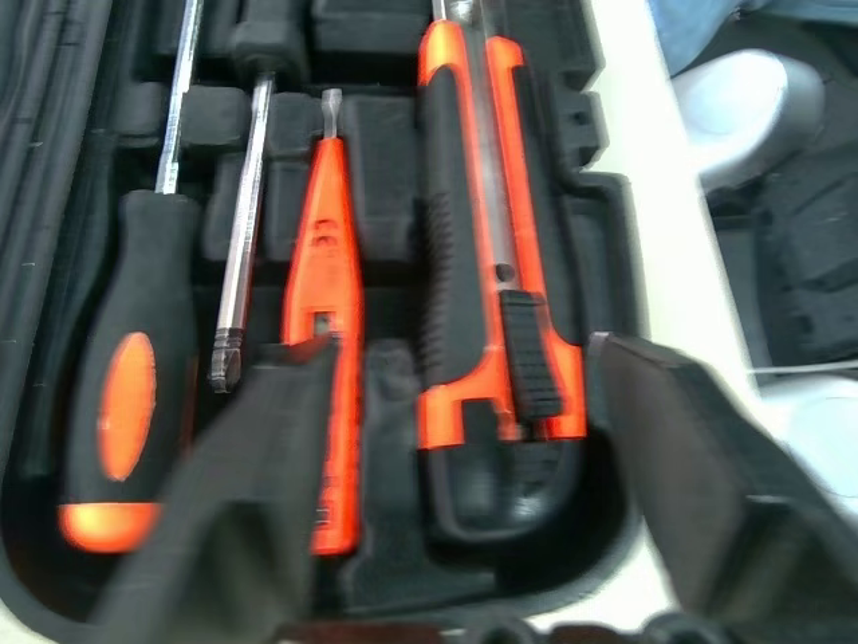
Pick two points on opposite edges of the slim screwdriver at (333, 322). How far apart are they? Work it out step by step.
Actual size: about 1.9 cm
Edge pixels: (283, 322), (363, 322)
Size in pixels = 363 - 283 = 80 px
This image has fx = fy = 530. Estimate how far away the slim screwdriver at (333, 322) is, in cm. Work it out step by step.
Depth = focal length * actual size / size in pixels = 530 * 1.9 / 80 = 12.6 cm
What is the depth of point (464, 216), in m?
0.136
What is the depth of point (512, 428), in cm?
11.7
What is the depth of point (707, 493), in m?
0.067
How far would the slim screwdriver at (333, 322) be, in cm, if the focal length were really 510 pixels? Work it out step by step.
Depth = focal length * actual size / size in pixels = 510 * 1.9 / 80 = 12.1 cm
